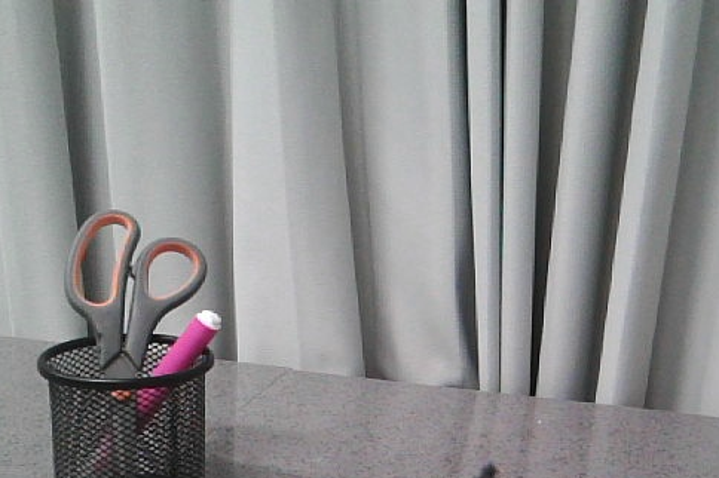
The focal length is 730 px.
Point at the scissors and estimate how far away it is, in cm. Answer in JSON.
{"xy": [122, 349], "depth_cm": 44.3}
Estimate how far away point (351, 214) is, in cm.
70.9
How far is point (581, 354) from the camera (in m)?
0.703
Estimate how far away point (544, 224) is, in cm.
69.2
